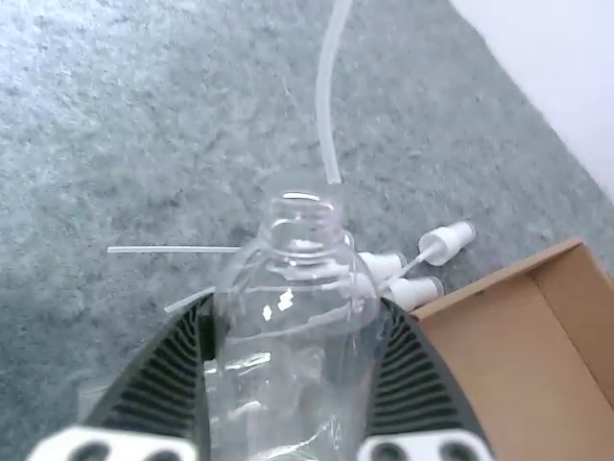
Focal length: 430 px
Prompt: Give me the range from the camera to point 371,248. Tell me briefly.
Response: In this image, the depth of point 371,248 is roughly 30.0 cm.

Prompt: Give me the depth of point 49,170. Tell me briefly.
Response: The depth of point 49,170 is 24.1 cm.

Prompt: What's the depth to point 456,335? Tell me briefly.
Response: The distance from the camera to point 456,335 is 28.6 cm.

